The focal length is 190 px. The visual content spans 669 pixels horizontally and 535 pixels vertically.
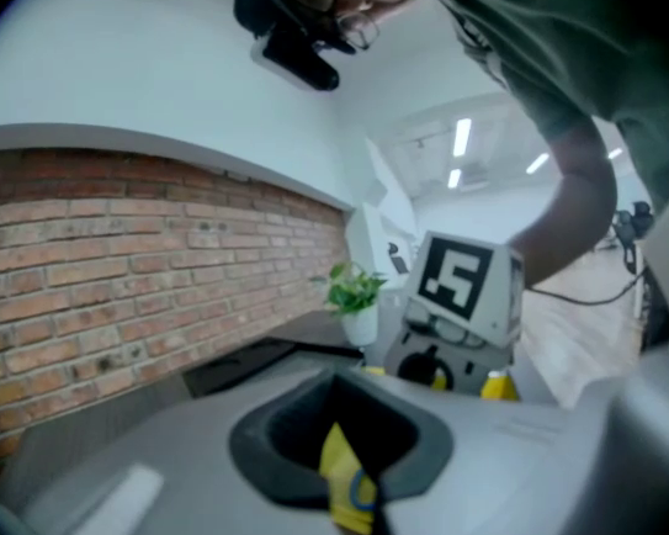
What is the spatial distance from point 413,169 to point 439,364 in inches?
186.55

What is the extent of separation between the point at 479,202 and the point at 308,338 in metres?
6.252

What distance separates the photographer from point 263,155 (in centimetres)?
66.5

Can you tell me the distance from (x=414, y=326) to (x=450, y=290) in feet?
0.154

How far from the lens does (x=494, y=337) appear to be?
89 mm

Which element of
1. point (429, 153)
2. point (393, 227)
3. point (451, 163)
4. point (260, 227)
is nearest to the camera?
point (260, 227)

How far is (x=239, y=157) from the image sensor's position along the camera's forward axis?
566 millimetres

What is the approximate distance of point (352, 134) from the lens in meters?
1.380

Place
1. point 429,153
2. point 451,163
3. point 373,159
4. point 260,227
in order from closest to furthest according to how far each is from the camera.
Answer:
point 260,227 < point 373,159 < point 429,153 < point 451,163

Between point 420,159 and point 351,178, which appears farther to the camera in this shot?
point 420,159

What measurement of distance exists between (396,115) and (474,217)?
4.911 meters

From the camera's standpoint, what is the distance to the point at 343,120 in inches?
57.20

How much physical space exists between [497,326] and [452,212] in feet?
20.160

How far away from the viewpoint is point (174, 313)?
43.1 cm

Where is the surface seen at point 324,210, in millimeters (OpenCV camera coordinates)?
(-68, -397, 1260)

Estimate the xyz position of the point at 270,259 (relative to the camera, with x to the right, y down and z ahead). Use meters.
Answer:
(-0.281, -0.037, 0.794)

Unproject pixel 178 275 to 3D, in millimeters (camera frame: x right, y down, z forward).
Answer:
(-468, 19, 461)

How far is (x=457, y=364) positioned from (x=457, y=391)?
24 mm

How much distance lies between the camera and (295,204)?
100.0 centimetres

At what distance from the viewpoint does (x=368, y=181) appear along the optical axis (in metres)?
1.357

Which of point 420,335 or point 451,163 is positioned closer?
point 420,335

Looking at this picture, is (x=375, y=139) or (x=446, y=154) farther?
(x=446, y=154)

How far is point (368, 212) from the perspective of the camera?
1.494 meters
